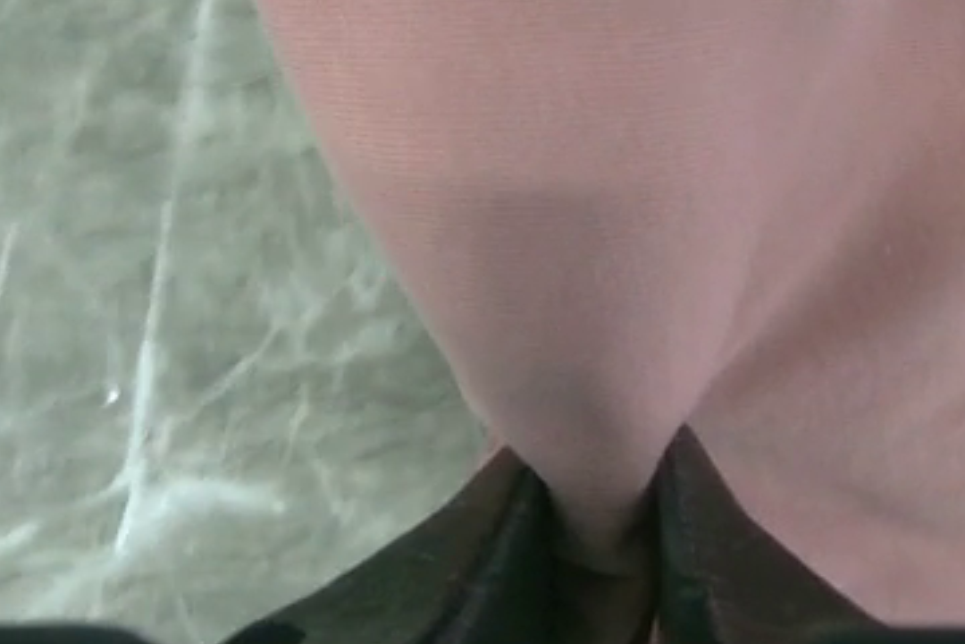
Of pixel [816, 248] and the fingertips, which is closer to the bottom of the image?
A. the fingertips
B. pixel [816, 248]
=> A.
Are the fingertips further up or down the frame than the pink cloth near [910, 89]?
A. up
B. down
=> B.
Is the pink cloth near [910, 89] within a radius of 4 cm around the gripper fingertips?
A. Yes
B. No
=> B.
